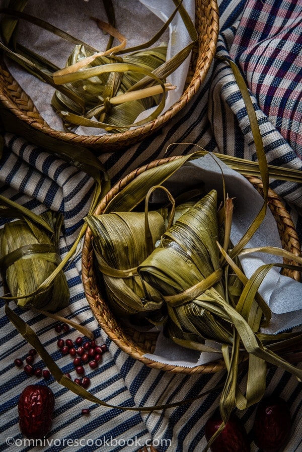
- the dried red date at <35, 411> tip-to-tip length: 42 millimeters
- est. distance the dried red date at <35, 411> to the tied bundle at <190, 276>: 165 millimeters
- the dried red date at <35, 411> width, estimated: 27 millimeters
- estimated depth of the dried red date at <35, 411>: 513 millimeters
